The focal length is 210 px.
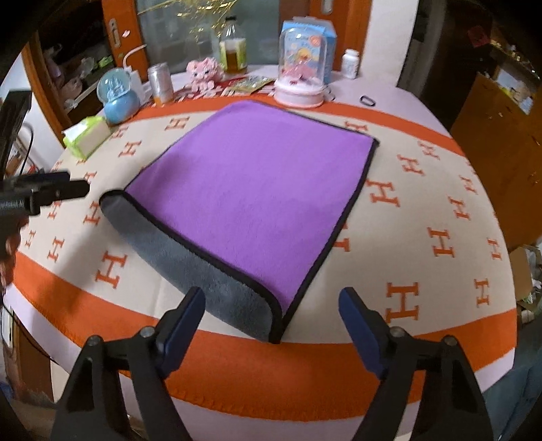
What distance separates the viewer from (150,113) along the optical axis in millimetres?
372

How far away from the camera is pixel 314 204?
0.774 feet

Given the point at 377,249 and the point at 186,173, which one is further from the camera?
the point at 186,173

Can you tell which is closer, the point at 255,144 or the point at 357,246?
the point at 357,246

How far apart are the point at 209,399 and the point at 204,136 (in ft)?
1.150

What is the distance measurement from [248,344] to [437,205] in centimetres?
32.6

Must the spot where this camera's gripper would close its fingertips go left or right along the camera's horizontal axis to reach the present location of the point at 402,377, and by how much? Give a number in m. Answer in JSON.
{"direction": "right", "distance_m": 0.043}

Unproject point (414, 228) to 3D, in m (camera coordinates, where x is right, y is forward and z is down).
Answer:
(0.188, 0.226, -0.006)

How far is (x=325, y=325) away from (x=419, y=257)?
14.7 cm

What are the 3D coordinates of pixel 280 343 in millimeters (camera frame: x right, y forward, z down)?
(8, 169, 100)

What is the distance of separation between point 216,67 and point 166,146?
0.287 meters

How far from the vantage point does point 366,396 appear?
0.138 m

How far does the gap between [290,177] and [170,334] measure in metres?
0.224

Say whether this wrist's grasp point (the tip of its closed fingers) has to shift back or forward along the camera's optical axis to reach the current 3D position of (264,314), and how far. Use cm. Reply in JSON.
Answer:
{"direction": "forward", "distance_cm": 3.5}

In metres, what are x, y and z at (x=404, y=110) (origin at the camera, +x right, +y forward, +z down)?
(0.361, 0.402, -0.335)

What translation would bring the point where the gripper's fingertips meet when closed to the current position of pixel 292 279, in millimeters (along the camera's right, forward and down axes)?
(19, 66, 7)

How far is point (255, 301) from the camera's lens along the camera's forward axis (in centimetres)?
17.1

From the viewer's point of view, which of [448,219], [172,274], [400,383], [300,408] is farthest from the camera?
[448,219]

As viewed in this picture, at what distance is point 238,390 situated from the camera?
0.478 ft

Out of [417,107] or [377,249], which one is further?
[417,107]

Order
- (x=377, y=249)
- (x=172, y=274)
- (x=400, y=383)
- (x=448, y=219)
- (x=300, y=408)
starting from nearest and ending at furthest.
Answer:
(x=400, y=383) → (x=300, y=408) → (x=172, y=274) → (x=377, y=249) → (x=448, y=219)

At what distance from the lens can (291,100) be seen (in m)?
0.341

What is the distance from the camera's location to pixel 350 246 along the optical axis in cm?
21.5

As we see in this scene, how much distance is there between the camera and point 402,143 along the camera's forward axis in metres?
0.315

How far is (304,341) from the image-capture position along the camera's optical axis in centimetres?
17.0

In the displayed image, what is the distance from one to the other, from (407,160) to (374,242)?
0.196m

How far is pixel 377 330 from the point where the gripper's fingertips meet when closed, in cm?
7.2
